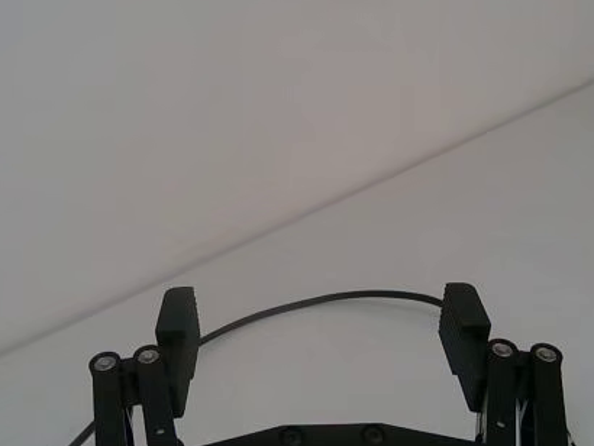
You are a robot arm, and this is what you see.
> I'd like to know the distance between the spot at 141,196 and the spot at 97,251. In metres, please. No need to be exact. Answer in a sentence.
Taking depth into account, the spot at 141,196 and the spot at 97,251 are 0.06 m apart.
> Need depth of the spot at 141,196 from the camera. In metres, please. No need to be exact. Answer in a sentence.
The z-distance from the camera to the spot at 141,196 is 0.48 m.
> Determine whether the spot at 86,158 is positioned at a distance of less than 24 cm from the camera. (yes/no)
no
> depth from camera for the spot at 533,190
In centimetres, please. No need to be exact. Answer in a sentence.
The depth of the spot at 533,190 is 48 cm.
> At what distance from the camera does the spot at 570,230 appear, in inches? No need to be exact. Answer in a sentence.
The camera sees the spot at 570,230 at a depth of 16 in.
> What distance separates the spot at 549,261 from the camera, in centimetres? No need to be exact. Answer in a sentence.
The depth of the spot at 549,261 is 39 cm.
